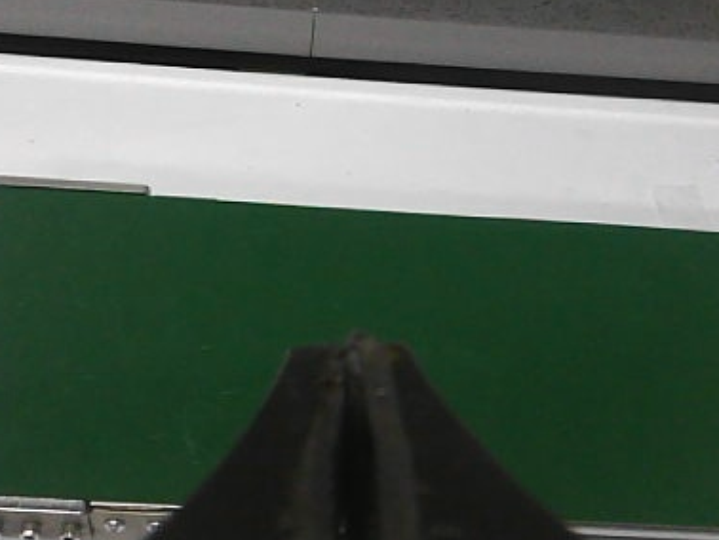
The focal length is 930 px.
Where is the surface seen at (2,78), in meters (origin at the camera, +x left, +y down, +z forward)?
(0.221, -0.118, 0.568)

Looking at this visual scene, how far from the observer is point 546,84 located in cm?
62.7

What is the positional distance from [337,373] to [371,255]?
32.2 cm

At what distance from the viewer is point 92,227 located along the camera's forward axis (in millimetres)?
428

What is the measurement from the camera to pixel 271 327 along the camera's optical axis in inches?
15.99

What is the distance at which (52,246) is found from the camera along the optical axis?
41.9cm

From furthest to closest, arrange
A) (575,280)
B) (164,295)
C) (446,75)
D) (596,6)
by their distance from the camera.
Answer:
1. (446,75)
2. (596,6)
3. (575,280)
4. (164,295)

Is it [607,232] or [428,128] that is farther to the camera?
[428,128]

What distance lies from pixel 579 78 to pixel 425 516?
1.945 feet

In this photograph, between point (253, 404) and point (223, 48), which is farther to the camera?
point (223, 48)

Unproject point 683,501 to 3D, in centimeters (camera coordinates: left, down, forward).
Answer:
(-12.6, 8.9, 37.8)

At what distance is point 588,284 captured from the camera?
1.432ft

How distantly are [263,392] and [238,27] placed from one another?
277mm

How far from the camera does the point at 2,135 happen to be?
540mm

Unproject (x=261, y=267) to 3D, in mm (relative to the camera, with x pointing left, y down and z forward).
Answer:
(45, -1, 425)

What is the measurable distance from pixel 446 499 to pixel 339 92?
0.53 m

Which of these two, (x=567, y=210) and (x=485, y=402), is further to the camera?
(x=567, y=210)

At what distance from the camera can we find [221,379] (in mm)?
390

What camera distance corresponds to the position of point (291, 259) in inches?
16.88

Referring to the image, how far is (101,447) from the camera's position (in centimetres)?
36.6

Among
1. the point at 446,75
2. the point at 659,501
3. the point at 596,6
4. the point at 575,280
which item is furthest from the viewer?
the point at 446,75

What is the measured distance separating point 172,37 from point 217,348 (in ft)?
0.87

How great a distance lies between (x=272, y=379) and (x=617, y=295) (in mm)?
163
